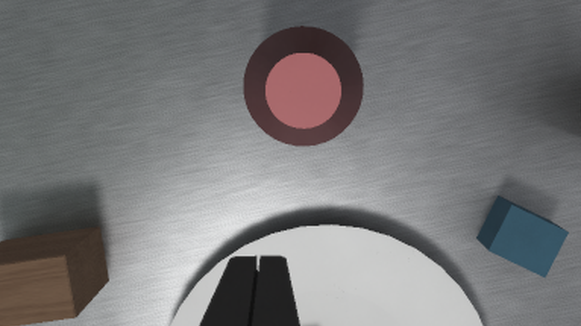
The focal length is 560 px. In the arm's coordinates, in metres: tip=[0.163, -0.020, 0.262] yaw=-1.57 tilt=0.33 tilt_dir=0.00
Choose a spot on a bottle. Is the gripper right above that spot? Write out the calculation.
Bottle: at (304, 85)
Spot straight below the gripper: (288, 132)
Error right in the image ≈ 0.010 m
Error up in the image ≈ 0.034 m
Image right, in the arm's axes = (cos(yaw), sin(yaw)) = (cos(-1.57), sin(-1.57)) = (0.001, -1.000)
Image up, in the arm's axes = (-sin(yaw), cos(yaw)) = (1.000, 0.001)
Move = error right · image right + error up · image up = 0.010 · (0.001, -1.000) + 0.034 · (1.000, 0.001) = (0.034, -0.010) m
New position = tip + move = (0.163, -0.020) + (0.034, -0.010) = (0.197, -0.030) m
Distance to move = √(0.034² + (-0.010)²) = 0.035 m
Lined up (within 0.02 m)? 0.035 ≥ 0.02, so no
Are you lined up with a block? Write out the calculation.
Block: at (522, 237)
Spot straight below the gripper: (288, 132)
Error right in the image ≈ 0.138 m
Error up in the image ≈ -0.059 m
Image right, in the arm's axes = (cos(yaw), sin(yaw)) = (cos(-1.57), sin(-1.57)) = (0.001, -1.000)
Image up, in the arm's axes = (-sin(yaw), cos(yaw)) = (1.000, 0.001)
Move = error right · image right + error up · image up = 0.138 · (0.001, -1.000) + (-0.059) · (1.000, 0.001) = (-0.059, -0.138) m
New position = tip + move = (0.163, -0.020) + (-0.059, -0.138) = (0.104, -0.158) m
Distance to move = √((-0.059)² + (-0.138)²) = 0.150 m
Lined up (within 0.02 m)? 0.150 ≥ 0.02, so no
